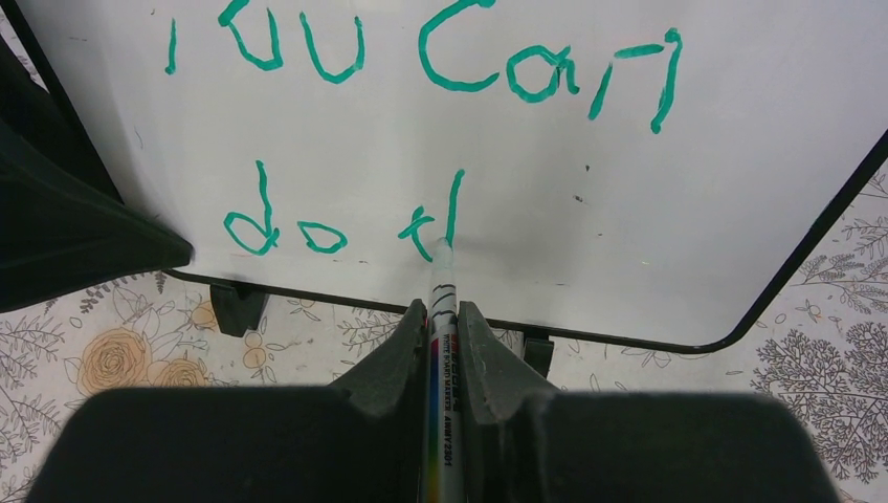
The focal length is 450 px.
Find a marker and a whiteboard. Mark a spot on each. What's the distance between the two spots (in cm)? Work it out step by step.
Marker: pixel (442, 450), depth ~ 9.6 cm
Whiteboard: pixel (645, 193), depth ~ 17.3 cm
Offset across the image ~ 10.1 cm
Depth offset = 17.3 - 9.6 = 7.7 cm
Total distance = sqrt(offset across the image**2 + depth offset**2) = sqrt(10.1**2 + 7.7**2) = 12.7 cm
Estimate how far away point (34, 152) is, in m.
0.156
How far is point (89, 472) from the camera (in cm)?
3.0
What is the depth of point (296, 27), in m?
0.150
